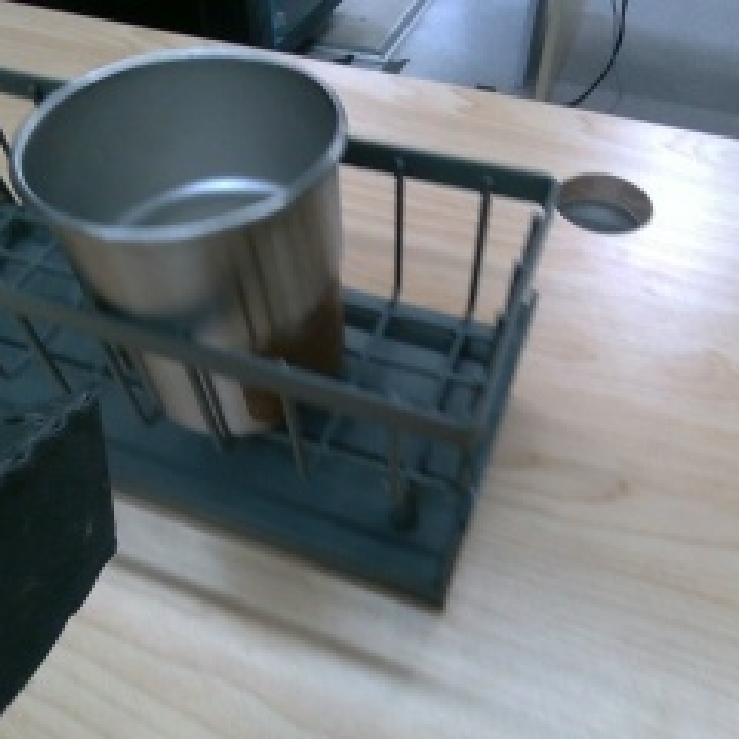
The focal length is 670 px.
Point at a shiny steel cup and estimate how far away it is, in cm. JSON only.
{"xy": [177, 155], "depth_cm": 19.6}
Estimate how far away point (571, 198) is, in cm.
36.7
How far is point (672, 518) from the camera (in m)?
0.236
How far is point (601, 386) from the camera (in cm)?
27.2
